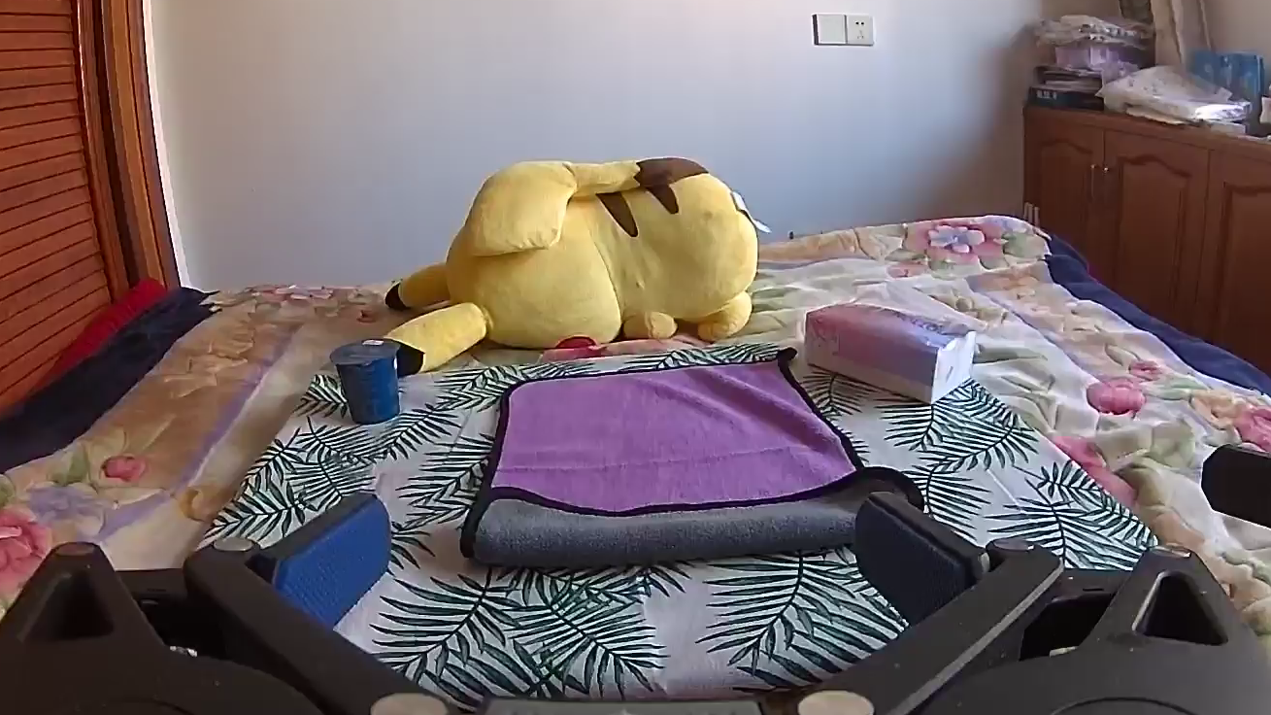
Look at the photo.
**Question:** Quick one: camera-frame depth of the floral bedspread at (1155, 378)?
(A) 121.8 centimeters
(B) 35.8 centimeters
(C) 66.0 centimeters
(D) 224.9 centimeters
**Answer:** (C) 66.0 centimeters

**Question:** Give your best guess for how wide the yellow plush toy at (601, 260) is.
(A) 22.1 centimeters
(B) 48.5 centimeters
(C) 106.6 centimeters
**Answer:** (A) 22.1 centimeters

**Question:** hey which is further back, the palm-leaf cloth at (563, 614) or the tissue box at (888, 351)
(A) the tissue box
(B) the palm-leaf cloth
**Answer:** (A) the tissue box

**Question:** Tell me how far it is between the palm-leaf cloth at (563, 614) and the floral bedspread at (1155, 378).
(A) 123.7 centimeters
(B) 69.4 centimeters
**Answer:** (B) 69.4 centimeters

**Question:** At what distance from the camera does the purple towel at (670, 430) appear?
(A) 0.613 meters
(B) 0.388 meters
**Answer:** (A) 0.613 meters

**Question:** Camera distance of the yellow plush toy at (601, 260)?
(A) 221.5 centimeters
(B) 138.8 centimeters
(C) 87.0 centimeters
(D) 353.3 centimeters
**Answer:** (C) 87.0 centimeters

